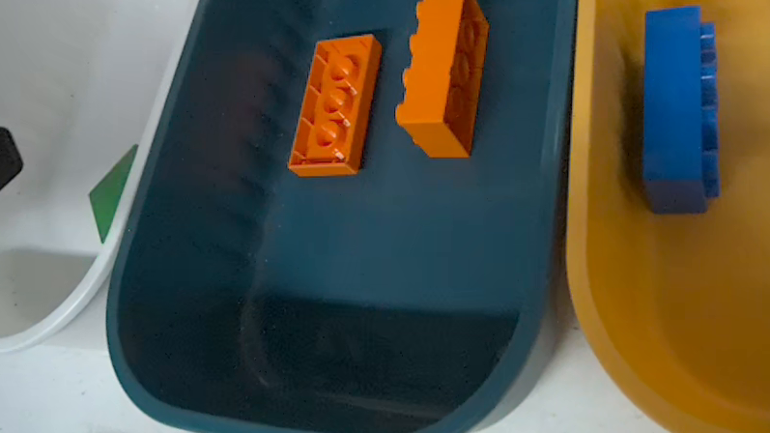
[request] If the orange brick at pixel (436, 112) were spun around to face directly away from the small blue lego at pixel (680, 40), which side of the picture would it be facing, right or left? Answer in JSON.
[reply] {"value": "left"}
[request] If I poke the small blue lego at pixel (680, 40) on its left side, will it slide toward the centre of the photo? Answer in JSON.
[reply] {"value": "no"}
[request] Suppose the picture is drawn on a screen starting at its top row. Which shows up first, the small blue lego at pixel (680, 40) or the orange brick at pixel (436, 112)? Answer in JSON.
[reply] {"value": "the small blue lego"}
